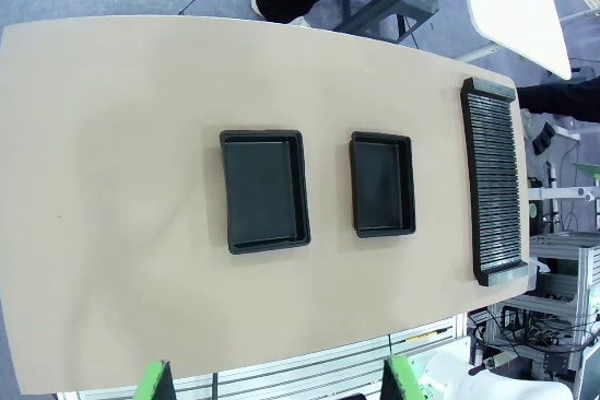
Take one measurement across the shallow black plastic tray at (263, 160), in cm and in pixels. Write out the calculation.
Real span ~ 18.9 cm
Opposite edges: (261, 131), (269, 250)
Span in the image = sqrt((269 - 261)**2 + (250 - 131)**2) = 119 px
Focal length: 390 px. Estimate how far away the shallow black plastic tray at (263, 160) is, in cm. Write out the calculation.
Distance = focal length * real span / span in the image = 390 * 18.9 / 119 = 61.9 cm
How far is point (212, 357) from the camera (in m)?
0.62
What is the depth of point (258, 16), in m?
1.49
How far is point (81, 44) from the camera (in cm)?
50.6
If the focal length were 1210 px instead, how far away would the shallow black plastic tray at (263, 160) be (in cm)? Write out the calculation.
Distance = focal length * real span / span in the image = 1210 * 18.9 / 119 = 192.2 cm
